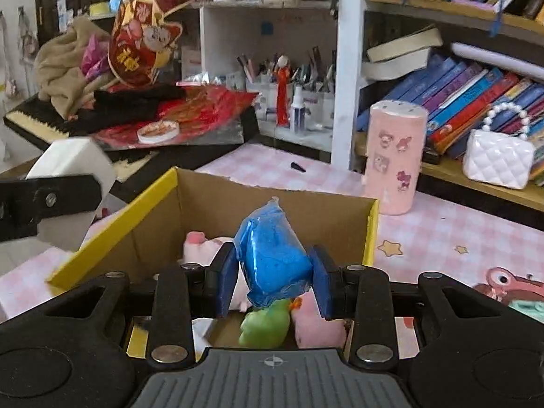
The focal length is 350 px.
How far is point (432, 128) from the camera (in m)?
0.611
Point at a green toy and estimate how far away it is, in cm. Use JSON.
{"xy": [265, 326], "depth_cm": 29.1}
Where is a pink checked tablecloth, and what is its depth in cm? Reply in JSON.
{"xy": [448, 237], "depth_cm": 46.6}
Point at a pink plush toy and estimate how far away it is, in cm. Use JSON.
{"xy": [202, 246], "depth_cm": 34.2}
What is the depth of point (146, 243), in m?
0.354
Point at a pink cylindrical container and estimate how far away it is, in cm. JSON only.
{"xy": [396, 157], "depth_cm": 47.6}
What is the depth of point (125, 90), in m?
0.757
